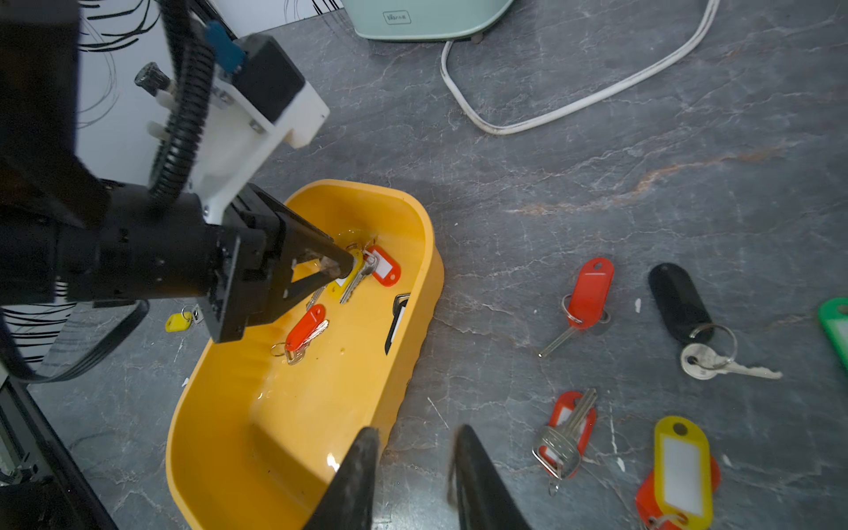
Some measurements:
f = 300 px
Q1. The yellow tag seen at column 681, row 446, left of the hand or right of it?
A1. For the yellow tag seen at column 681, row 446, it's right.

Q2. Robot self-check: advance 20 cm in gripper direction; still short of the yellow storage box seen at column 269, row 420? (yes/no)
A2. no

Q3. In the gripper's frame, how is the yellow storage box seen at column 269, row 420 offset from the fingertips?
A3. In the end effector's own frame, reaching the yellow storage box seen at column 269, row 420 takes a move of 13.4 cm left, 15.1 cm down and 11.8 cm forward.

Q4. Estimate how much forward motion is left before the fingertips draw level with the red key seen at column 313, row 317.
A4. Approximately 17.3 cm.

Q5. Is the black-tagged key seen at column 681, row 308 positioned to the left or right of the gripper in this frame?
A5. From what I can see, right.

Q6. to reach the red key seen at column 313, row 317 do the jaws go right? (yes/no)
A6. no

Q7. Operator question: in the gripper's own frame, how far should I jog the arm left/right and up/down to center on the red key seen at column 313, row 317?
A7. In gripper coordinates, pointing the fingers straight at the red key seen at column 313, row 317 calls for a shift of 10.1 cm left and 8.5 cm down.

